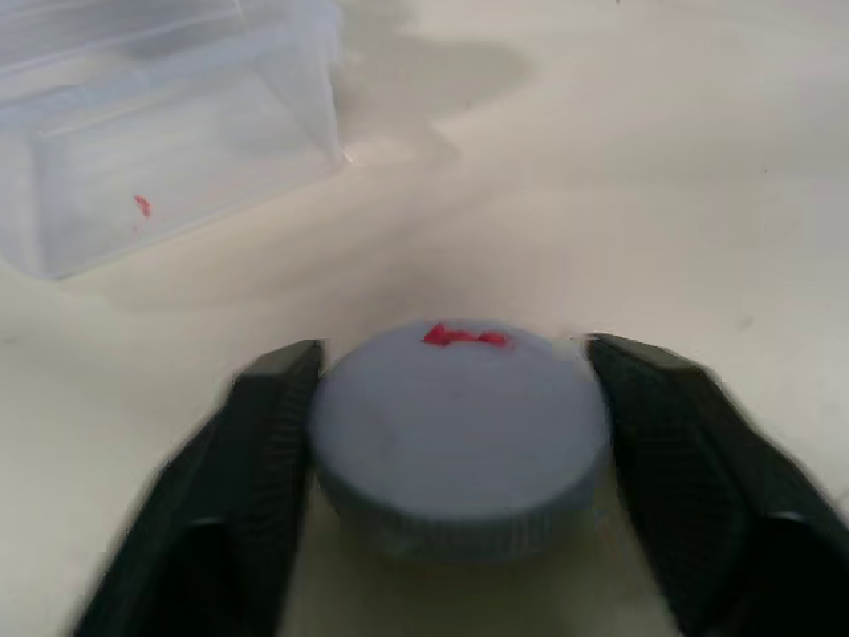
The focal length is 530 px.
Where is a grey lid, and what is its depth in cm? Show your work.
Location: (458, 425)
Edge pixels: (312, 440), (609, 440)
Size in the image = 609 − 312 = 297 px
Real size ≈ 4.5 cm
Depth = focal length × real size / size in the image = 530 × 4.5 / 297 = 8.0 cm
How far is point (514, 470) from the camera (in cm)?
7.3
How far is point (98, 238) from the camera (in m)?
0.152
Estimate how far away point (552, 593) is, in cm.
7.7
